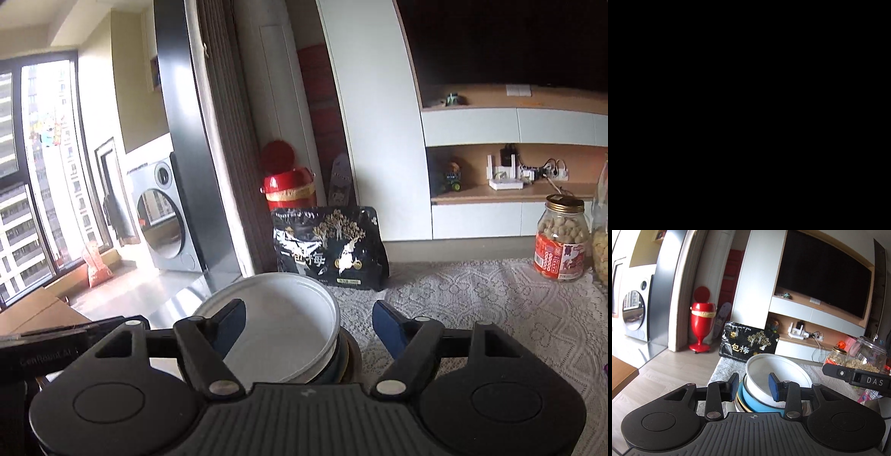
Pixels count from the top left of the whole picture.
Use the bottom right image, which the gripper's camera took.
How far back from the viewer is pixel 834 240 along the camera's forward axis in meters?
1.318

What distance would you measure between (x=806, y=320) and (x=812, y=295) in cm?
37.8

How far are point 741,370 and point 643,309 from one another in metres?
1.508

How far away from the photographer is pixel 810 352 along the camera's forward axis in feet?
6.095

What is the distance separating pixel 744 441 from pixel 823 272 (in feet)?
6.982

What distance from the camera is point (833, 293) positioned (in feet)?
5.456

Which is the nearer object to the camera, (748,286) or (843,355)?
(843,355)

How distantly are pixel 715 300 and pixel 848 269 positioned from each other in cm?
213.2

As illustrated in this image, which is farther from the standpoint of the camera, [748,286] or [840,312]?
[840,312]

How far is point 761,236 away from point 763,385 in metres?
1.843

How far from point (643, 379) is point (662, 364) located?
0.947 ft

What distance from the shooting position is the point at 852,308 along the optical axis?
67.88 inches

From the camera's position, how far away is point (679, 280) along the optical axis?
3.562ft

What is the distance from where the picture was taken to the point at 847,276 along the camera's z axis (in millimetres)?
1557

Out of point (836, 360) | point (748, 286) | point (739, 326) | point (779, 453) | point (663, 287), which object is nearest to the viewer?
point (779, 453)

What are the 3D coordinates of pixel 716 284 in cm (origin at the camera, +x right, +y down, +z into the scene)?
(-41.9, -70.0, 148.4)

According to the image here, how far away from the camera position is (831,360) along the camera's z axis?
0.620 m

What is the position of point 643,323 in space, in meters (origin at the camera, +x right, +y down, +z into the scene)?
(-1.326, -0.239, 1.249)

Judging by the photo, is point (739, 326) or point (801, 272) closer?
point (739, 326)

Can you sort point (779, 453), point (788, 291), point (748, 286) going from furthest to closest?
point (788, 291) → point (748, 286) → point (779, 453)

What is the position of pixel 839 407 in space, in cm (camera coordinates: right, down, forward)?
(4.9, 3.6, 5.7)

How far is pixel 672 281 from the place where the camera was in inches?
43.41

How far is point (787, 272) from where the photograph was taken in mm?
1581
